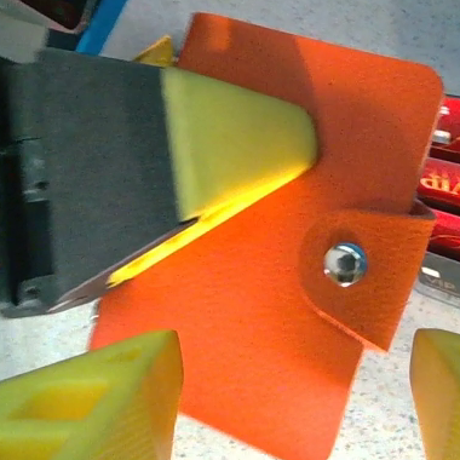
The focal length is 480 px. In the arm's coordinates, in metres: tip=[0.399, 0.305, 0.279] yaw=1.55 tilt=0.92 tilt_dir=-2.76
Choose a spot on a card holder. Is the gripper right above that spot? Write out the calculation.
Card holder: pixel (263, 282)
Where the gripper would land: (343, 353)
Gap right in the picture ≈ -0.018 m
Gap up in the picture ≈ 0.018 m
Picture right, in the arm's axes = (cos(yaw), sin(yaw)) = (cos(1.55), sin(1.55)) = (0.021, 1.000)
Picture up, in the arm's axes = (-sin(yaw), cos(yaw)) = (-1.000, 0.021)
Move = gap right × picture right + gap up × picture up = -0.018 × (0.021, 1.000) + 0.018 × (-1.000, 0.021) = (-0.018, -0.018) m
New position = tip + move = (0.399, 0.305) + (-0.018, -0.018) = (0.381, 0.287) m
Distance to move = √((-0.018)² + (-0.018)²) = 0.025 m
Lined up (within 0.02 m)? 0.025 ≥ 0.02, so no
